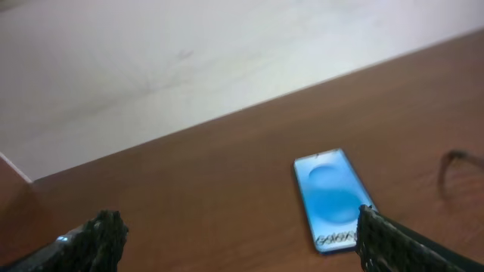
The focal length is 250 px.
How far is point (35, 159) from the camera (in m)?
0.627
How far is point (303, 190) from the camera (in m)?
0.325
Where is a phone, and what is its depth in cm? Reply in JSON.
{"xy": [333, 192], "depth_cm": 30.8}
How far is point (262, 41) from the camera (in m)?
0.560
